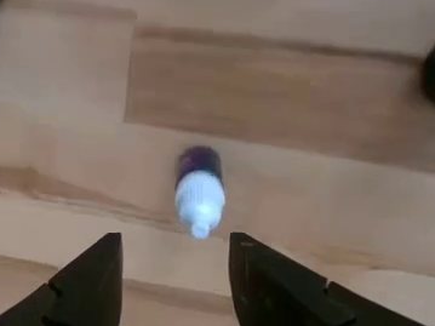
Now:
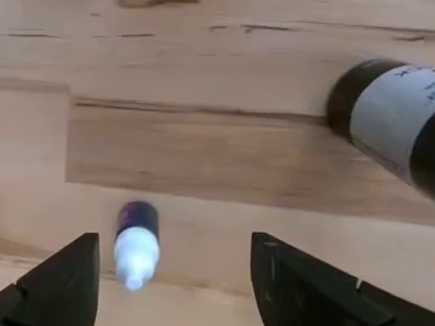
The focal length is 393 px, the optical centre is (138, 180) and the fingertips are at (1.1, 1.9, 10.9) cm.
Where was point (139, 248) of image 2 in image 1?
[202, 195]
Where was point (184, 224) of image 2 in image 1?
[252, 173]
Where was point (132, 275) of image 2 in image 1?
[197, 222]
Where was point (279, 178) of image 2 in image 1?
[366, 128]
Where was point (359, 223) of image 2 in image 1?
out of view
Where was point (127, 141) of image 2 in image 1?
[195, 78]
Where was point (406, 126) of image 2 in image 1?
out of view
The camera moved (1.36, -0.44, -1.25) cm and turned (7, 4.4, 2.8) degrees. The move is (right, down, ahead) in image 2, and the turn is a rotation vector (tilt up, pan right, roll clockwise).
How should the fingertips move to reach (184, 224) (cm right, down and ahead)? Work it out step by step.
Same point in image 1: (252, 173)
Lens distortion: small
With the camera's turn undone = (252, 173) rotated by (-7, -4.4, -2.8) degrees = (221, 216)
Parallax in x = 221 − 184 = 37 px
Pixels from centre = 221 − 138 = 83 px
Depth = (focal length × move right − pixels from centre × move ahead) ÷ parallax = (393 × 1.36 − 83 × (-1.25)) ÷ 37 = (534.48 − (-103.75)) ÷ 37 = 638.23 ÷ 37 = 17.2 cm
Right of the camera = (x − centre x) × depth ÷ focal length = (184 − 138) × 17.2 ÷ 393 = 2.0 cm
Down from the camera = (y − centre y) × depth ÷ focal length = (224 − 180) × 17.2 ÷ 393 = 1.9 cm
From the fingertips = (right, down, depth) − fingertips = (2.0, 1.9, 17.2) − (1.1, 1.9, 10.9) = (0.9, 0.0, 6.3) cm
Between the fingers? no
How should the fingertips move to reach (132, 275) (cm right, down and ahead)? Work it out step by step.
Same point in image 1: (197, 222)
Lens distortion: small
With the camera's turn undone = (197, 222) rotated by (-7, -4.4, -2.8) degrees = (170, 269)
Parallax in x = 170 − 132 = 38 px
Pixels from centre = 170 − 138 = 32 px
Depth = (focal length × move right − pixels from centre × move ahead) ÷ parallax = (393 × 1.36 − 32 × (-1.25)) ÷ 38 = (534.48 − (-40)) ÷ 38 = 574.48 ÷ 38 = 15.1 cm
Right of the camera = (x − centre x) × depth ÷ focal length = (132 − 138) × 15.1 ÷ 393 = -0.2 cm
Down from the camera = (y − centre y) × depth ÷ focal length = (275 − 180) × 15.1 ÷ 393 = 3.7 cm
From the fingertips = (right, down, depth) − fingertips = (-0.2, 3.7, 15.1) − (1.1, 1.9, 10.9) = (-1.3, 1.8, 4.2) cm
Between the fingers? no
